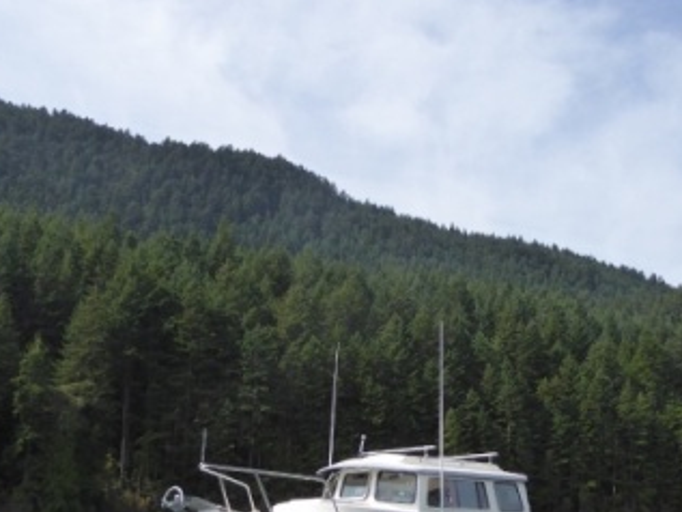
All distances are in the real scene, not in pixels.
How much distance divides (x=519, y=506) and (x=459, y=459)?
238 cm

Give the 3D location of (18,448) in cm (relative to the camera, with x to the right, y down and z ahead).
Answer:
(-2187, 1314, 6878)

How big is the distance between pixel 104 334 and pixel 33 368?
25.2 feet

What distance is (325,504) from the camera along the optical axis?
26804 mm

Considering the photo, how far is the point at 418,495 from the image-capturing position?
87.8ft

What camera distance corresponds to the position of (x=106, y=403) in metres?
78.0

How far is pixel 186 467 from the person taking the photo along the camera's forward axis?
79.6m

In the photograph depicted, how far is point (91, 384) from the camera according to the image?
72.3 metres

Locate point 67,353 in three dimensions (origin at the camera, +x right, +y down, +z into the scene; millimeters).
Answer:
(-20283, 7363, 75590)

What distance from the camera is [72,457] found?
68.9m

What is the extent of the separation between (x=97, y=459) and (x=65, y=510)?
7.28 metres

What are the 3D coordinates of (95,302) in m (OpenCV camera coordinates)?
(-19.09, 3.70, 79.43)

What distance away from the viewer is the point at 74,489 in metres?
67.4

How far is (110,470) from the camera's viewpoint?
7501 centimetres

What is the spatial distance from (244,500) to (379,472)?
49949mm

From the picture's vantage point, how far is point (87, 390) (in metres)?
72.6
